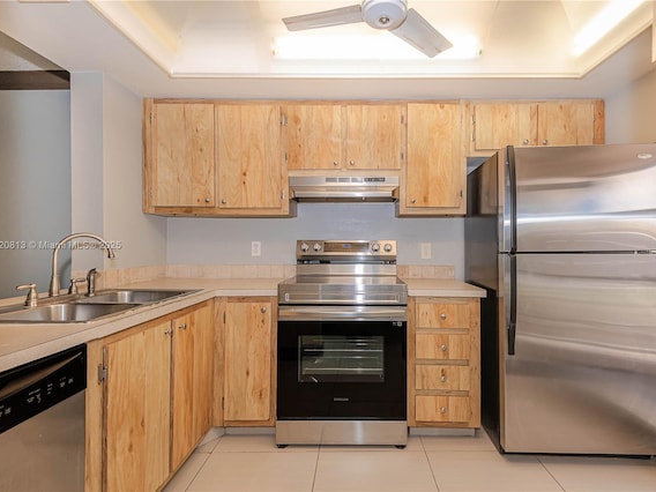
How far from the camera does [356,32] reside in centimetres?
239

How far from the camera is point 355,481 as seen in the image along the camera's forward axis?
2029 millimetres

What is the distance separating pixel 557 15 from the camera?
223 centimetres

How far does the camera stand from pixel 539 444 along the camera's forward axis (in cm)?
212

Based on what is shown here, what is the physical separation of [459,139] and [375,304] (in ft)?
4.13

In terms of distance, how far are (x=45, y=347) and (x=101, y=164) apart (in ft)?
5.00

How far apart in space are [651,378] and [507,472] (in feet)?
2.98

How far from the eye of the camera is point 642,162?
204cm

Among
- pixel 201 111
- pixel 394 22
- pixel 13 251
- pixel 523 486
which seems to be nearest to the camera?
pixel 394 22

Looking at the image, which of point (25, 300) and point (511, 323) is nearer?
point (25, 300)

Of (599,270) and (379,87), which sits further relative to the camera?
(379,87)

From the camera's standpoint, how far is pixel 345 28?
235 cm

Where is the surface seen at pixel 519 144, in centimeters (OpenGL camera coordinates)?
(128, 68, -265)

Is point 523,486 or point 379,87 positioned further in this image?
point 379,87

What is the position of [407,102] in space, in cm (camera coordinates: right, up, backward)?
(54, 98, -273)

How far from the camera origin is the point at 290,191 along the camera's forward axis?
2754 mm

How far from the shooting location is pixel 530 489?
1923 millimetres

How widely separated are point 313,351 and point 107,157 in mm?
1658

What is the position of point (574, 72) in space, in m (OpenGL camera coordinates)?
(1.47, 1.04, -2.35)

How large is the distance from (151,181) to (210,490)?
1909 mm

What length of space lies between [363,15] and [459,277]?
2003 mm

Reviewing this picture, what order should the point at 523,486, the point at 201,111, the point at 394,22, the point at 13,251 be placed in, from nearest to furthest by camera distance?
the point at 394,22, the point at 523,486, the point at 13,251, the point at 201,111

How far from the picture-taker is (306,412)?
93.8 inches
